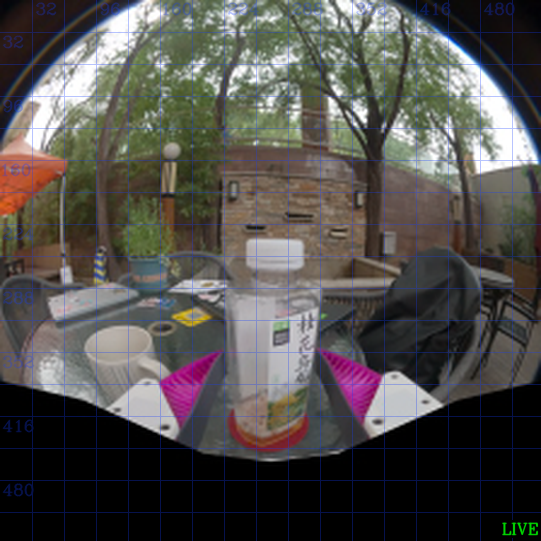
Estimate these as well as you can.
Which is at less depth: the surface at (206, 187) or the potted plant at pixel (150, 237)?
potted plant at pixel (150, 237)
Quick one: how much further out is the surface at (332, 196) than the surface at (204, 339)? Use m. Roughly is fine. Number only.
3.1
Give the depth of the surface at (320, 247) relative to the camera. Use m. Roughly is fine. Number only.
3.6
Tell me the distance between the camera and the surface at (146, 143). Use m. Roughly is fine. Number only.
2.5
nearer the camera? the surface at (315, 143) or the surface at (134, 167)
surface at (134, 167)
